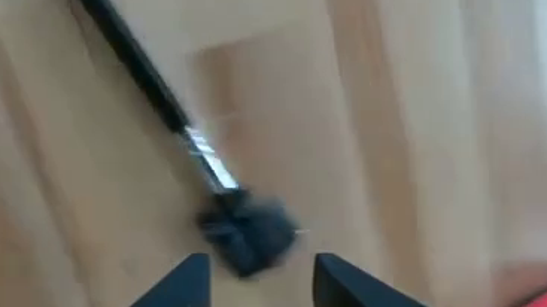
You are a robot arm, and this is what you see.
Q1. Which is farther from the spot the photo was taken from, the spot at pixel 544,78 or the spot at pixel 87,266?
A1. The spot at pixel 544,78.

Q2. Calculate the distance from the spot at pixel 544,78 to the spot at pixel 46,166. I need it in centimeters.
A2. Just about 15.9 centimetres.

Q3. Which is at a greater distance from the camera, the spot at pixel 274,167 or the spot at pixel 46,166?
A3. I think the spot at pixel 274,167.

Q4. how far is it the spot at pixel 292,137 to the spot at pixel 410,23
I need it in centimeters.
A4. I'd say 4.9 centimetres.

Q5. Compute the depth of the spot at pixel 410,23 in camera coordinates. I need it in centimeters.
A5. I'd say 15.0 centimetres.

Q6. Depth reading at the spot at pixel 376,206? I need it in centimeters.
A6. Approximately 15.7 centimetres.

